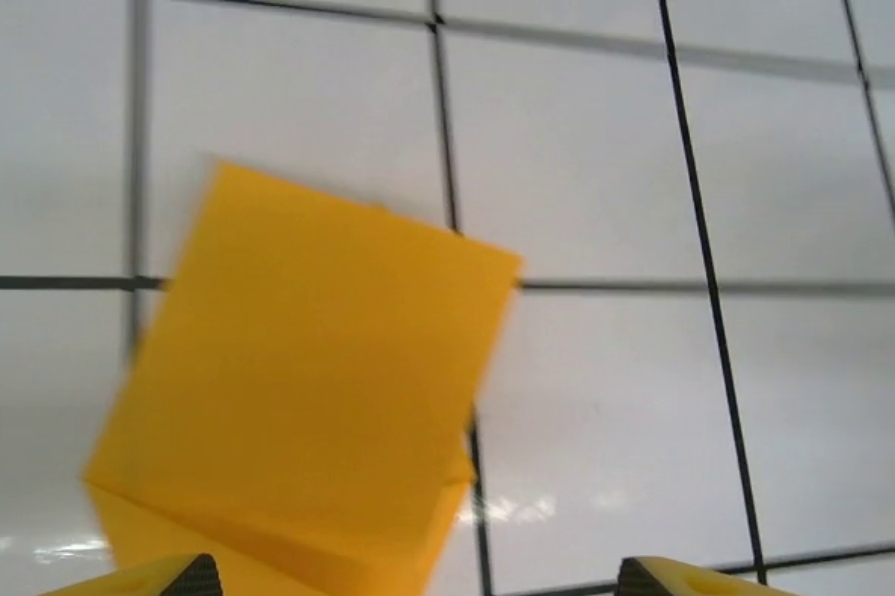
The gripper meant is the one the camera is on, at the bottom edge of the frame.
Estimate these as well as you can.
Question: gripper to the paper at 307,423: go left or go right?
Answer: That's left.

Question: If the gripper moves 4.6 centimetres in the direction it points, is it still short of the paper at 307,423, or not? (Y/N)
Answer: Y.

